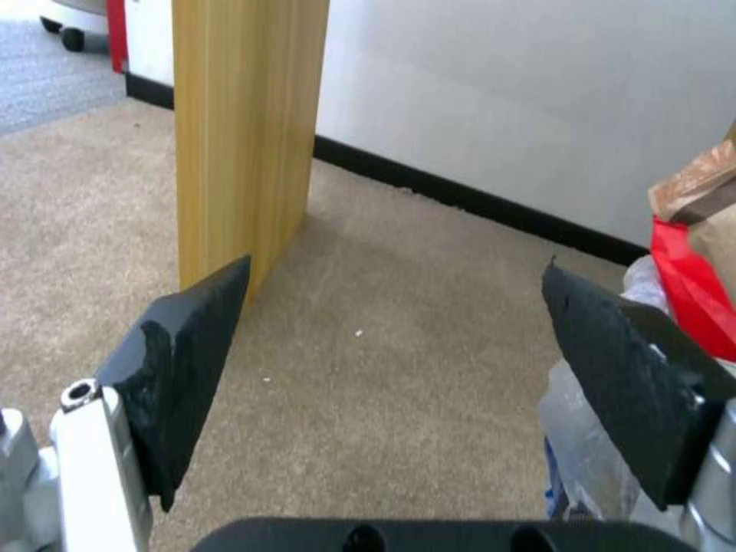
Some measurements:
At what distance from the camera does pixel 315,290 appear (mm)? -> Roughly 619 millimetres from the viewpoint.
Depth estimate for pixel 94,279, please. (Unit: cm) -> Around 55 centimetres.
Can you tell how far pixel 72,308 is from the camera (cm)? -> It's 51 centimetres away.
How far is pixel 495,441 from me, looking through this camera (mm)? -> 482 millimetres.
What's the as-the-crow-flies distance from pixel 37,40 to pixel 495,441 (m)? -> ~1.74 metres
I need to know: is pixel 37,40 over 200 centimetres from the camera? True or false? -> False.
